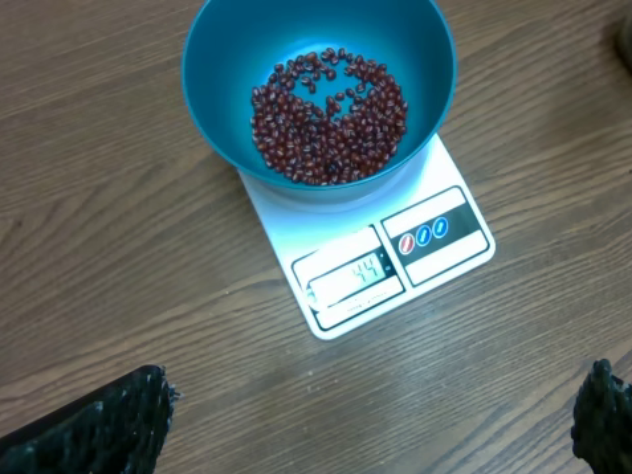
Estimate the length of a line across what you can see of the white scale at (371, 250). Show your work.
True size ~ 15.2 cm
Opposite edges: (278, 260), (462, 177)
Apparent size = sqrt((462 - 278)**2 + (260 - 177)**2) = 202 px
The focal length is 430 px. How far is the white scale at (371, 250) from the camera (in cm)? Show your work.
Distance = focal length * true size / apparent size = 430 * 15.2 / 202 = 32.4 cm
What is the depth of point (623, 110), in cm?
38.0
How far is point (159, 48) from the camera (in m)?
0.38
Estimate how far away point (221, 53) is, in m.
0.28
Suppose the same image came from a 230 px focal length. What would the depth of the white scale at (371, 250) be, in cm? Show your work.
Distance = focal length * true size / apparent size = 230 * 15.2 / 202 = 17.3 cm
